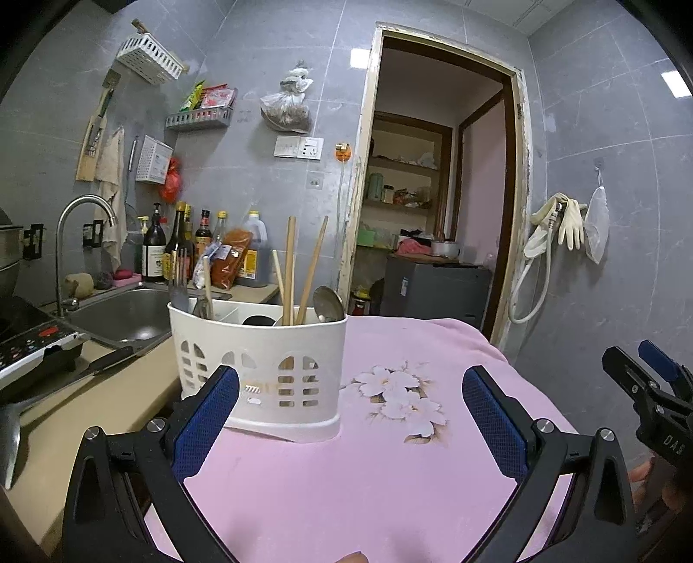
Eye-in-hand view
What depth does the camera see the white utensil caddy located at (x=259, y=372) at? Tell me briefly.
Answer: Roughly 22 centimeters.
Compute the norm of the vector from the white utensil caddy located at (x=259, y=372) to the spoon located at (x=328, y=303). Tell me briefly.
Answer: Looks like 9 centimeters.
Measure the straight-line distance from the spot at (x=399, y=305) to the pink floral cloth located at (x=346, y=477). Tell me briefly.
Answer: Straight line: 132 centimeters.
